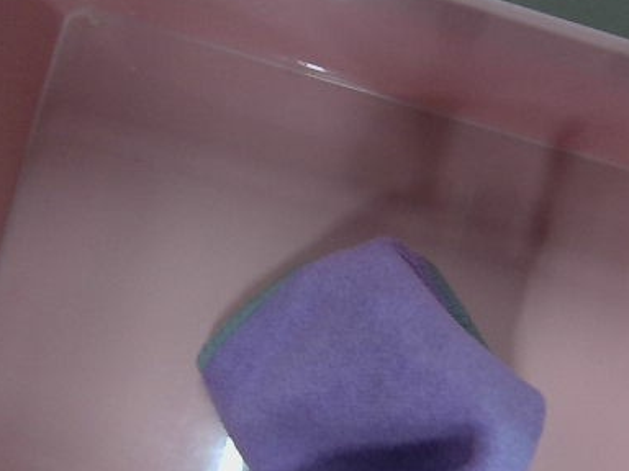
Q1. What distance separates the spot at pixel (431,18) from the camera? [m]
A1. 0.216 metres.

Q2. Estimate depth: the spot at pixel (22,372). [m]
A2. 0.299 metres.

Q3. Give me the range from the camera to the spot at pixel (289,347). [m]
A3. 0.269 metres.

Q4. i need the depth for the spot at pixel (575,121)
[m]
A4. 0.269 metres.

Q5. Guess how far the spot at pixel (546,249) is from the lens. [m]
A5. 0.299 metres.

